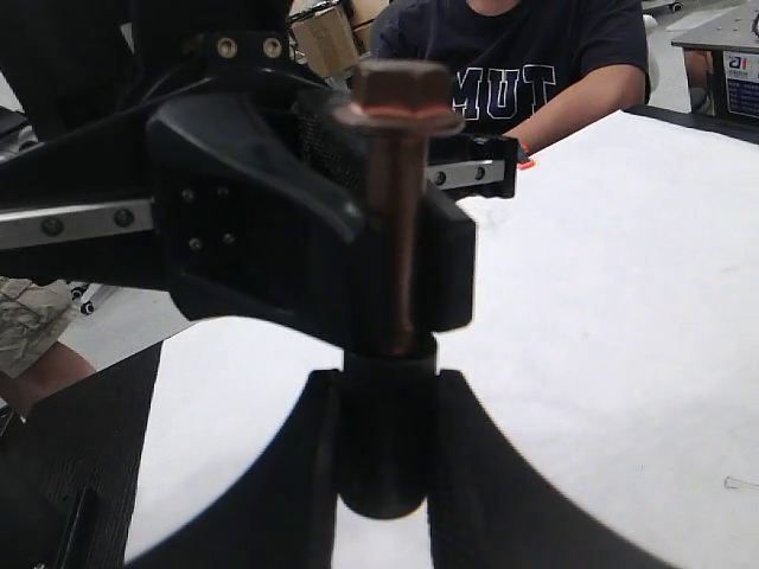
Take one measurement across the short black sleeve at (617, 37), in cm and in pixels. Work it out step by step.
Real size: about 9.3 cm
Endpoints: (579, 37), (645, 37)
Apparent size = 645 - 579 = 66 px
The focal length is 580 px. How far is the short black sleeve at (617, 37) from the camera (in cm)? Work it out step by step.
Distance from the camera = focal length * real size / apparent size = 580 * 9.3 / 66 = 81.7 cm
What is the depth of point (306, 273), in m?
0.111
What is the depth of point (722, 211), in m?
0.469
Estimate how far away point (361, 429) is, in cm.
10.5
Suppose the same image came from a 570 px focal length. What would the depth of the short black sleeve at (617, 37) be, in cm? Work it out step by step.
Distance from the camera = focal length * real size / apparent size = 570 * 9.3 / 66 = 80.3 cm
